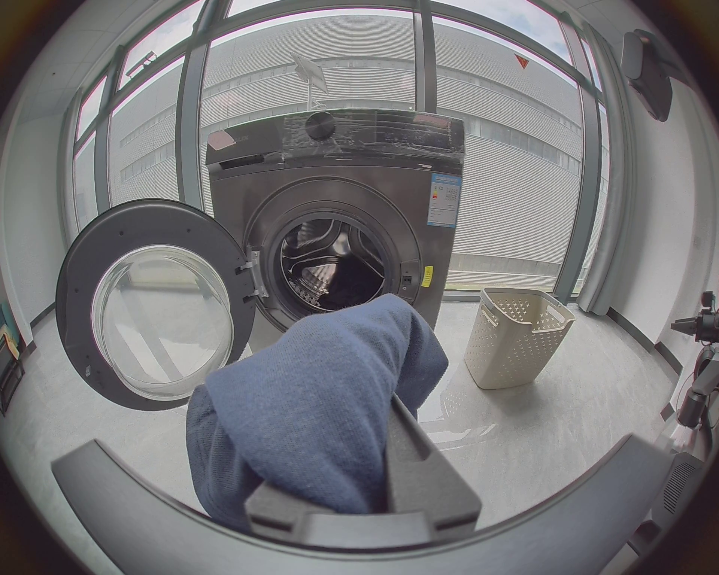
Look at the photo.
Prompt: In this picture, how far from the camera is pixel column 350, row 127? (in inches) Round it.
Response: 12in

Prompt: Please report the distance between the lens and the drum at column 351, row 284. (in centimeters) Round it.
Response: 67cm

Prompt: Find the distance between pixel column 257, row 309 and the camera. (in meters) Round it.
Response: 0.52m

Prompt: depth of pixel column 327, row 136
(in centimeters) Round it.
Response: 31cm

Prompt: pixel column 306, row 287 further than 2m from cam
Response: Nope

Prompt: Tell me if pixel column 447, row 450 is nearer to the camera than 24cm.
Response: Nope

